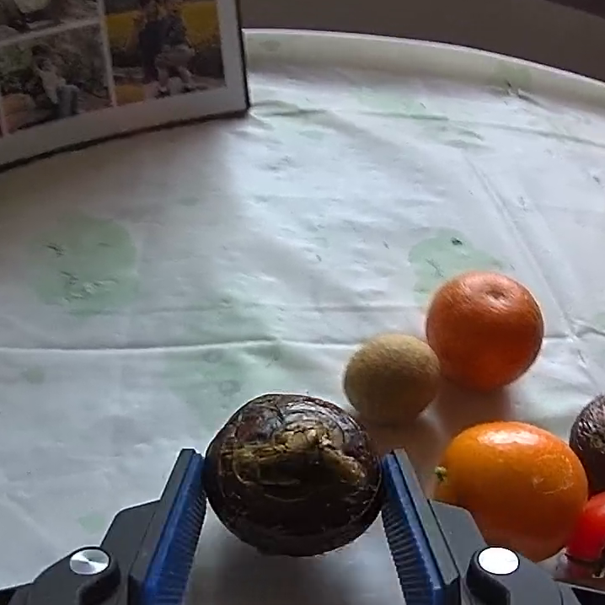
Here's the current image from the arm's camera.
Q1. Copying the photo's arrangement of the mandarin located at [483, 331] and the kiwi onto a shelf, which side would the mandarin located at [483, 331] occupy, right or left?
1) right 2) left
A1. 1

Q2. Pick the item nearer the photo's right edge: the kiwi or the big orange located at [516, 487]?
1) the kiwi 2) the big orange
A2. 2

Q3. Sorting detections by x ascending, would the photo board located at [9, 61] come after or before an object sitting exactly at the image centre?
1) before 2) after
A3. 1

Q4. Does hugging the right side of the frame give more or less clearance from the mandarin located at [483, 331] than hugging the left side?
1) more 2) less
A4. 2

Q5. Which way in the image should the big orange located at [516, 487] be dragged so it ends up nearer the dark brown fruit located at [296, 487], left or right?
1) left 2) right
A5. 1

